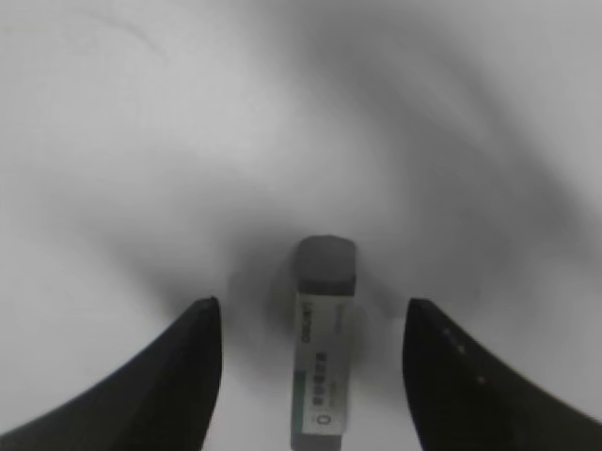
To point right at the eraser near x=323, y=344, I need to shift 0.4 centimeters to the right and 0.8 centimeters down.
